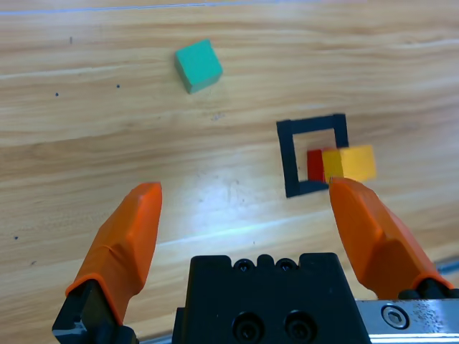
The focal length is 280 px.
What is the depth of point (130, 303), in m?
0.342
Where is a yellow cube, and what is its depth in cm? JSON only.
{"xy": [353, 163], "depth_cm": 30.6}
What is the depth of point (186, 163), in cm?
34.9
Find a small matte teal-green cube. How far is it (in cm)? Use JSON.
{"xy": [198, 66], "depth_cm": 30.7}
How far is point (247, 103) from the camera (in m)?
0.361
